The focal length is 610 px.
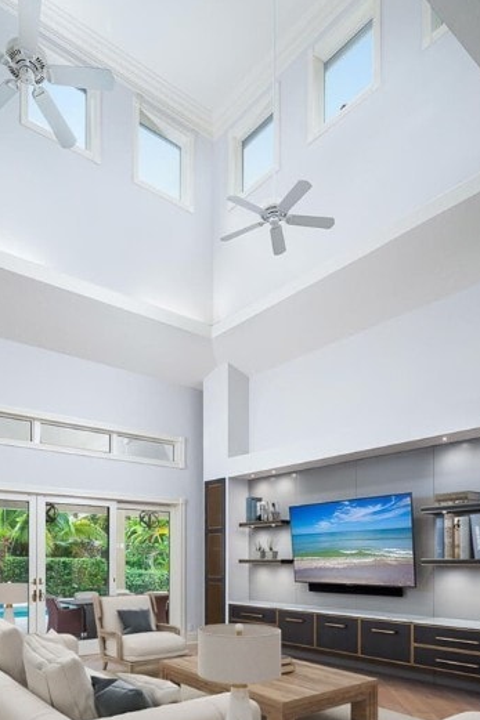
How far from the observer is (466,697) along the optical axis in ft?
16.3

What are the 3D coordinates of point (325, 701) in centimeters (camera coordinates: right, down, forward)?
(57, 227, 385)

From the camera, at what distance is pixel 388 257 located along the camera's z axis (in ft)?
19.6

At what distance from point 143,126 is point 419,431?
528 centimetres

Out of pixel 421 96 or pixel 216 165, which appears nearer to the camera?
pixel 421 96

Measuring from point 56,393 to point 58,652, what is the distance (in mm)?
4884

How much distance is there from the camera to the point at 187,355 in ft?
26.6

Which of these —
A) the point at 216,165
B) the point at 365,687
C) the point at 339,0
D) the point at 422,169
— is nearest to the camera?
the point at 365,687

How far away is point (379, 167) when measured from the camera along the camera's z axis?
6.25 m

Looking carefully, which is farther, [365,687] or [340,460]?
[340,460]

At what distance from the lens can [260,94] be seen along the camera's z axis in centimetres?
800

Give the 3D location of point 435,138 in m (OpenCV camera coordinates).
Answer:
(1.73, -1.95, 5.77)

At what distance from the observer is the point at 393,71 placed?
6.34 metres

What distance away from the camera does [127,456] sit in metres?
7.94

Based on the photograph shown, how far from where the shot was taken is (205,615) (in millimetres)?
8076

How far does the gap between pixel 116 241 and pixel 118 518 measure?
11.5ft

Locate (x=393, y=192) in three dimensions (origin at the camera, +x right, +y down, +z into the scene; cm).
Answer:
(145, -157, 606)

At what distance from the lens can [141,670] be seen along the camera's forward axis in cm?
546

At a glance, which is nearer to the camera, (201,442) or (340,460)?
(340,460)

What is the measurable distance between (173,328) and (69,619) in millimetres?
3791

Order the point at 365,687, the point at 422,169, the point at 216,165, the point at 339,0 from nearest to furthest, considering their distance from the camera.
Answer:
the point at 365,687 → the point at 422,169 → the point at 339,0 → the point at 216,165

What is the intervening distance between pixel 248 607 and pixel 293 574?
0.73 metres

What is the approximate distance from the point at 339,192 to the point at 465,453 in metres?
2.97
